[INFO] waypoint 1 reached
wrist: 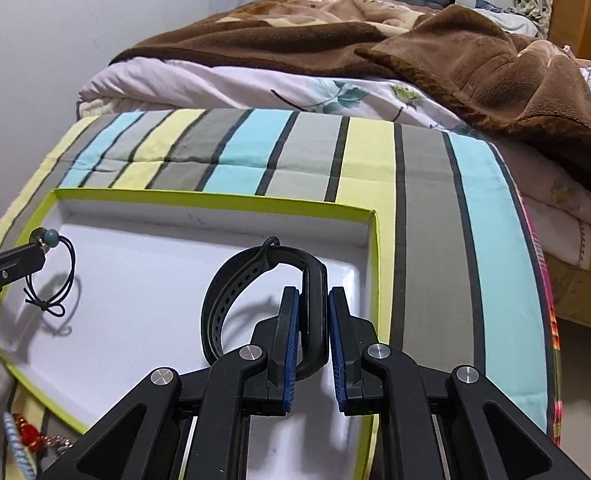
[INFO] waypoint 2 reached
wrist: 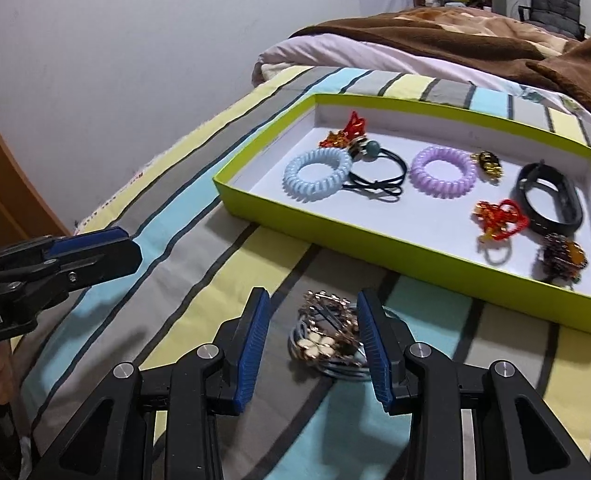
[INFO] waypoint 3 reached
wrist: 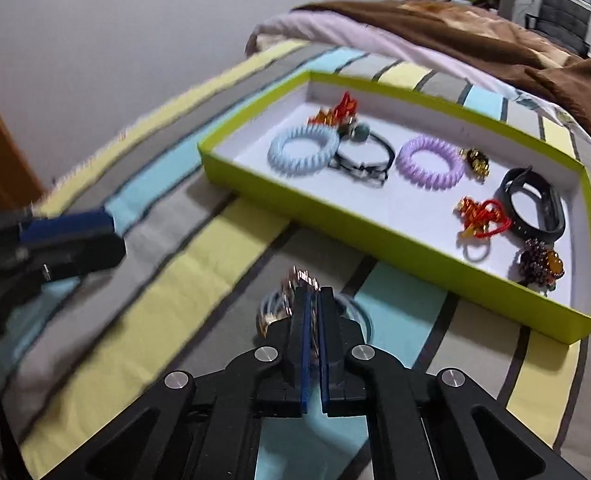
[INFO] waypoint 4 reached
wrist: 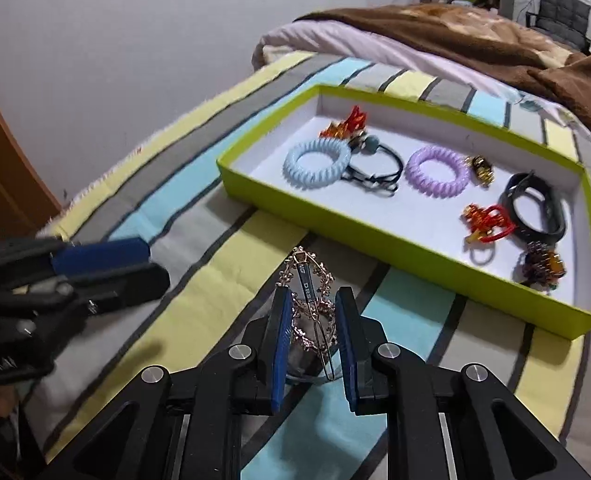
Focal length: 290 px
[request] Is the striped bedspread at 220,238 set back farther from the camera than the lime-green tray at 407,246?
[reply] yes
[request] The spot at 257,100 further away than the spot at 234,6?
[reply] no
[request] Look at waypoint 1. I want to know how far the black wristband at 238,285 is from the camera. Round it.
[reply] Maybe 13 centimeters.
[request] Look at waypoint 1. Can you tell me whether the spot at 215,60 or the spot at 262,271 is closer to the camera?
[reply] Closer: the spot at 262,271
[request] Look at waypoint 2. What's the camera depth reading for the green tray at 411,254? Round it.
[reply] It's about 13 centimeters away.
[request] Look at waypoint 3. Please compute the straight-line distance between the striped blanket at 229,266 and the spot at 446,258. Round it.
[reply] They're about 12 centimeters apart.
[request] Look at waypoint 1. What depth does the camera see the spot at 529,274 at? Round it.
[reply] I'd say 15 centimeters.
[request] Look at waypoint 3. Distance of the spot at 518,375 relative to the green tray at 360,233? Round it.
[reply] Approximately 12 centimeters.
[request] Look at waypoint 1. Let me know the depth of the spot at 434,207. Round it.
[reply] That's 20 centimeters.
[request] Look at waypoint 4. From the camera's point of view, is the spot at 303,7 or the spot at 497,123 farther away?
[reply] The spot at 303,7.
